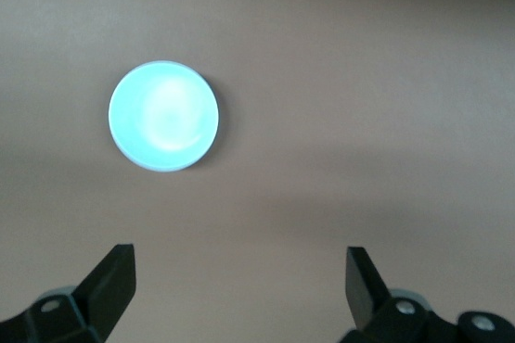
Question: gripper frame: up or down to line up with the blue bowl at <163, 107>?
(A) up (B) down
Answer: A

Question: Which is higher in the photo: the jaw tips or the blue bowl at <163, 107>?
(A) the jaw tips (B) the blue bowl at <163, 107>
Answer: B

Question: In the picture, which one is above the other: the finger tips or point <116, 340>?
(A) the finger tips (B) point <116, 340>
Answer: A

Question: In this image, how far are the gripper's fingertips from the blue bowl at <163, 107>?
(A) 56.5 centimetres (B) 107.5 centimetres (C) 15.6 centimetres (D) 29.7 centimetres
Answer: D

